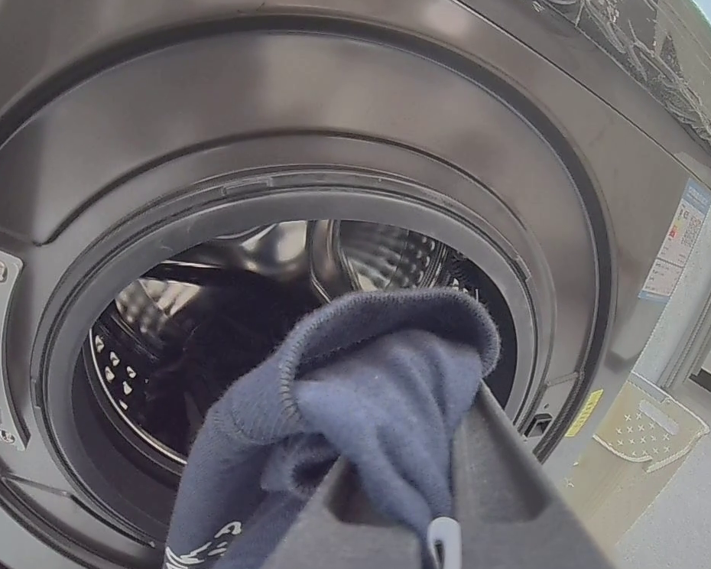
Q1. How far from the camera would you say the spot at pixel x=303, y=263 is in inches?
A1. approximately 20.1 inches

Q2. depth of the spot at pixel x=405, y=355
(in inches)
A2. approximately 3.0 inches

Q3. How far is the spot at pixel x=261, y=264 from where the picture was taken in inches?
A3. approximately 19.6 inches

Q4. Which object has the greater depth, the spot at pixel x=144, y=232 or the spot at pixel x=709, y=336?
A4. the spot at pixel x=709, y=336

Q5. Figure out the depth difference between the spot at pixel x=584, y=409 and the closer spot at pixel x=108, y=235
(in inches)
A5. approximately 6.6 inches

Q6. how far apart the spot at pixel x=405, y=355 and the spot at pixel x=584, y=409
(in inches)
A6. approximately 13.2 inches

